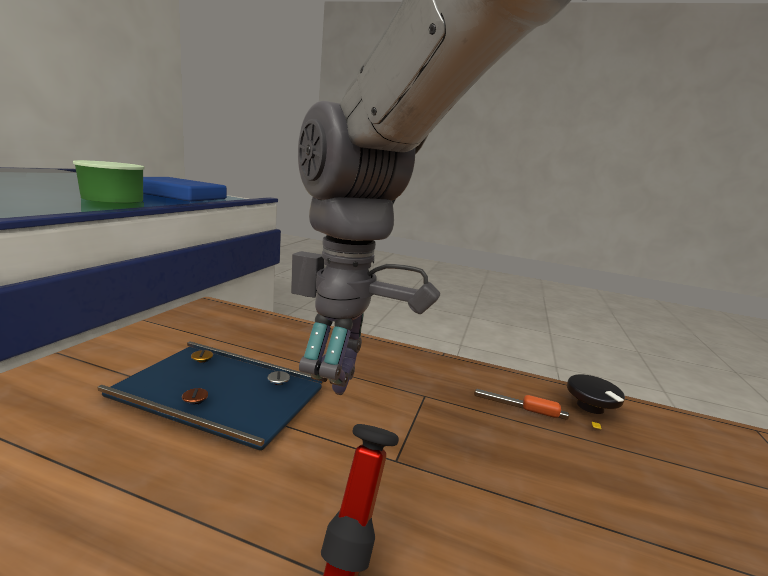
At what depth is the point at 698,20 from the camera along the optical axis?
4667 millimetres

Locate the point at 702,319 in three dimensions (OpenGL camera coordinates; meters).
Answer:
(3.049, -0.302, -3.910)

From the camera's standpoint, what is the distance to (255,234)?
186.9 cm

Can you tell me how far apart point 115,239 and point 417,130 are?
130.1cm

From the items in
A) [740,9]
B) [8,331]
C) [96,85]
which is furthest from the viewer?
[740,9]

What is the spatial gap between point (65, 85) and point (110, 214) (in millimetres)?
1921

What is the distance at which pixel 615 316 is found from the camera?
12.123 feet

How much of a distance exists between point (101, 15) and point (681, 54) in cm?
580.1

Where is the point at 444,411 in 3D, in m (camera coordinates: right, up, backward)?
(0.079, -0.160, -0.530)

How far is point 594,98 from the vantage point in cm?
516.1

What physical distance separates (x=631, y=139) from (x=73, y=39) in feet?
18.612

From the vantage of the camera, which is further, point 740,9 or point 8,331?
point 740,9

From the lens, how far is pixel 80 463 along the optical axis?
0.382 metres

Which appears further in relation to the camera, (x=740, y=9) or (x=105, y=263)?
(x=740, y=9)

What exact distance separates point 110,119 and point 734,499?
135.86 inches

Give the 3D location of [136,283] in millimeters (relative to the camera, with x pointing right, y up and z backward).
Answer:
(-787, 14, -1299)

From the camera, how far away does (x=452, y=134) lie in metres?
5.790

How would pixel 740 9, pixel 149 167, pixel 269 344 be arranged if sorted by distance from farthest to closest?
pixel 740 9 → pixel 149 167 → pixel 269 344

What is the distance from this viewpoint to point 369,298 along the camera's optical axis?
0.300 m

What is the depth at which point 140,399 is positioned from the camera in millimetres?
458

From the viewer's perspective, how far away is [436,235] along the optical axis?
621.9cm

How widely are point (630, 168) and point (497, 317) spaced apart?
3.430 meters

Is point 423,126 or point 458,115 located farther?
point 458,115
